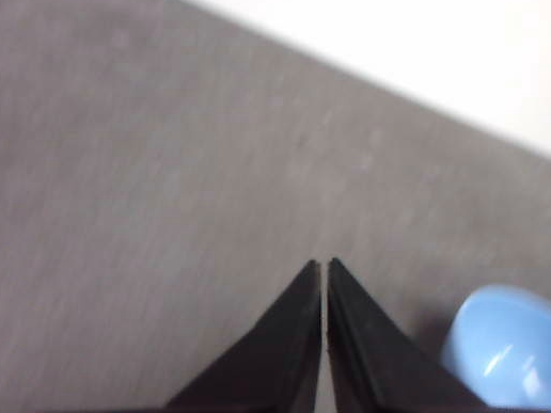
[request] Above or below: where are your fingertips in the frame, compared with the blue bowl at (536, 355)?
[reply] Above.
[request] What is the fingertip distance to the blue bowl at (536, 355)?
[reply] 10.5 inches.
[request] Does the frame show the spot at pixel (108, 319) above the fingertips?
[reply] No.
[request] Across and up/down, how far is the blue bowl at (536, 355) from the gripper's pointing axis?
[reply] 5.5 inches right, then 6.6 inches down.
